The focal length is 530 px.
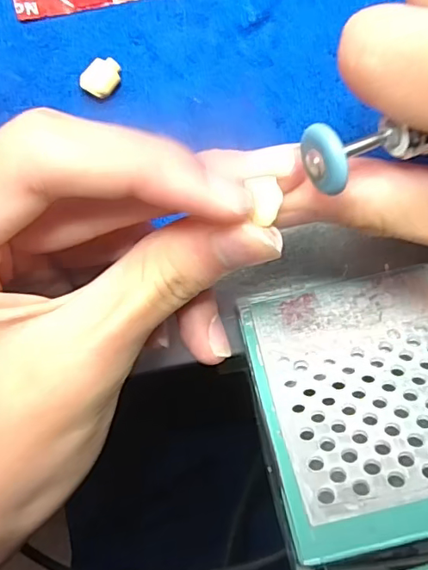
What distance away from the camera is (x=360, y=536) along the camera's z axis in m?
0.13

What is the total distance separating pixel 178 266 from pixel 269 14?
0.368 ft

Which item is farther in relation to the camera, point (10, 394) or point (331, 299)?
point (331, 299)

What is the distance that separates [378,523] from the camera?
0.14m

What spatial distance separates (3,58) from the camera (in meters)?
0.19

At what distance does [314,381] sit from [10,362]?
3.75 inches

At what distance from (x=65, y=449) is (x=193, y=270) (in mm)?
55

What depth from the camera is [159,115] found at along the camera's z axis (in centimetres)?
18.9

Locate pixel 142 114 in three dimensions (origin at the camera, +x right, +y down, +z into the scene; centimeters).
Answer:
(-2.5, -6.1, 18.9)

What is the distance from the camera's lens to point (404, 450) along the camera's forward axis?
0.15m

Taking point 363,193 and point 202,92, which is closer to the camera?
point 363,193

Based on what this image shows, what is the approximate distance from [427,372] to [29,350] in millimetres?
121

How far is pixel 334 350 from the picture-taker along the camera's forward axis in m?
0.18

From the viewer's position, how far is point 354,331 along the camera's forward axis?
18.5 centimetres

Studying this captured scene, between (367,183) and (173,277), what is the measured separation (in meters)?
0.05

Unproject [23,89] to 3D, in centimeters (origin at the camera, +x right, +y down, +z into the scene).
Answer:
(-6.7, -6.9, 18.8)

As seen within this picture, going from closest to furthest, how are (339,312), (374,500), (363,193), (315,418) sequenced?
(363,193), (374,500), (315,418), (339,312)

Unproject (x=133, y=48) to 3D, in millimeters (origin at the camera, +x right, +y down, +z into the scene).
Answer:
(-28, -84, 187)

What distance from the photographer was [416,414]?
6.25 inches

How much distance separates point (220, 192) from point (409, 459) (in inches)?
3.76

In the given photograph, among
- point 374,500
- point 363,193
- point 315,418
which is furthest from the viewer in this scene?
point 315,418

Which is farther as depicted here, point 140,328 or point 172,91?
point 172,91

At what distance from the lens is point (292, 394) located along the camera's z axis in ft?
0.56
